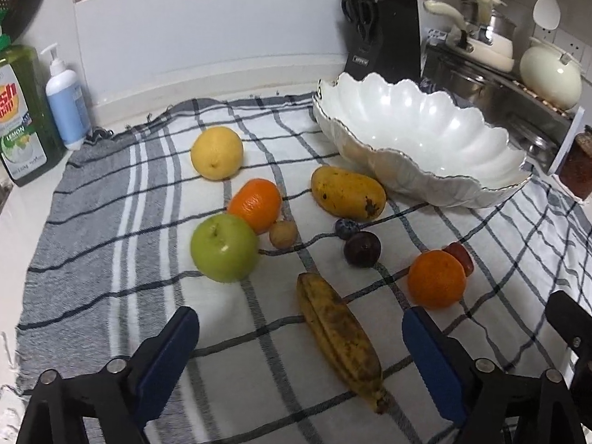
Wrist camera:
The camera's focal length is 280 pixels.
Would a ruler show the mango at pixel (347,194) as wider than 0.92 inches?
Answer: yes
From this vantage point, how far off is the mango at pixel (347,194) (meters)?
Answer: 0.23 meters
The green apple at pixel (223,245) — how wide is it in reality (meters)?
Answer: 0.05 meters
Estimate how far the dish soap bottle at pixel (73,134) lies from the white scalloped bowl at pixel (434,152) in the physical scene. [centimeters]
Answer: 56 centimeters
